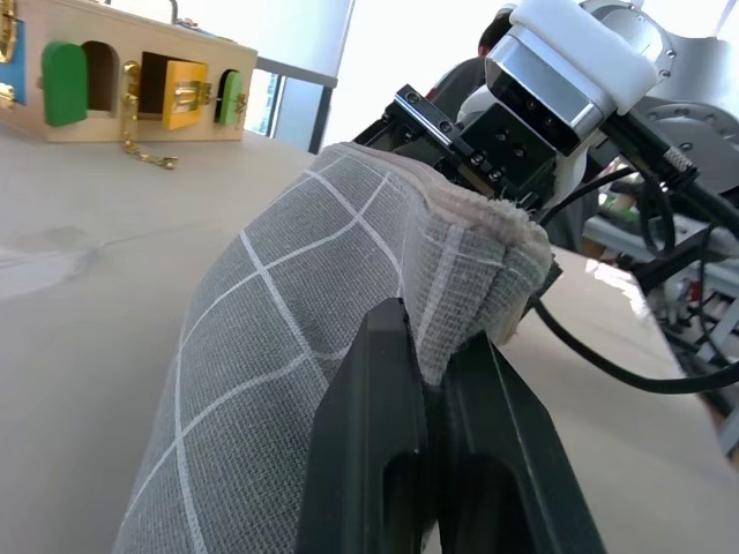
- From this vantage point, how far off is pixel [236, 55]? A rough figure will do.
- Maybe 0.60 m.
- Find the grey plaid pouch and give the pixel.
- [334, 289]
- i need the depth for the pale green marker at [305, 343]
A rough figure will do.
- No pale green marker in view, so I can't say.
